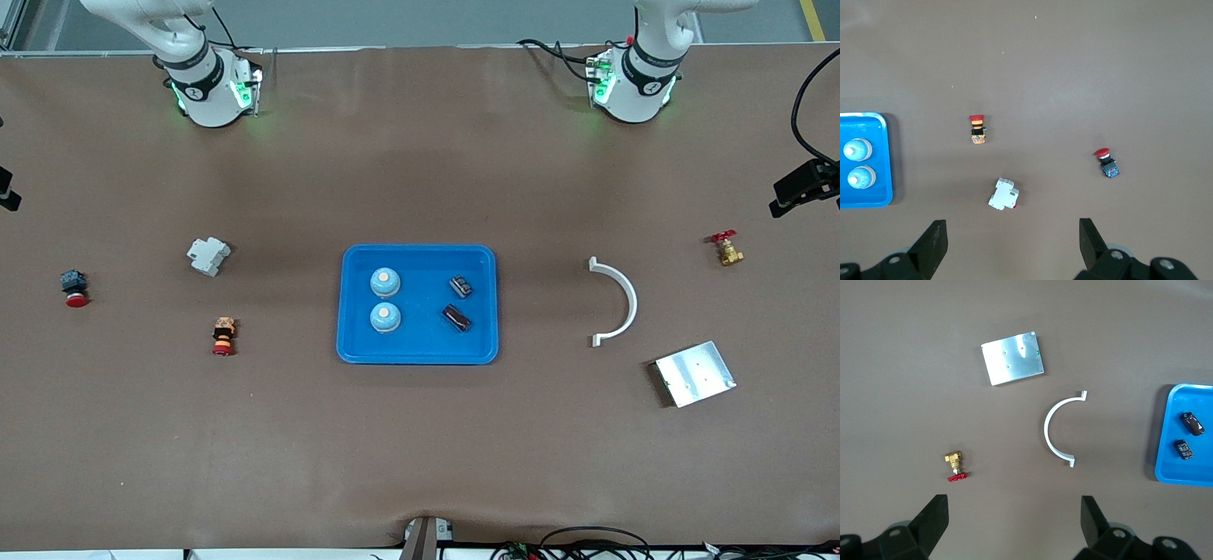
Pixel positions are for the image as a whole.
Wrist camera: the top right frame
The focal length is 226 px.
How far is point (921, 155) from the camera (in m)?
0.641
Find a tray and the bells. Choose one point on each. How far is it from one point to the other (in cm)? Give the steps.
Tray: pixel (872, 201), depth ≈ 63.2 cm
Bells: pixel (856, 149), depth ≈ 59.7 cm
Difference in the image plane ≈ 14.9 cm
Depth difference = 63.2 − 59.7 = 3.5 cm
Straight-line distance = √(difference in the image plane² + depth difference²) = √(14.9² + 3.5²) = 15.3 cm
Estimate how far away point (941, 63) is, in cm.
61.5
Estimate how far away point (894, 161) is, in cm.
64.3
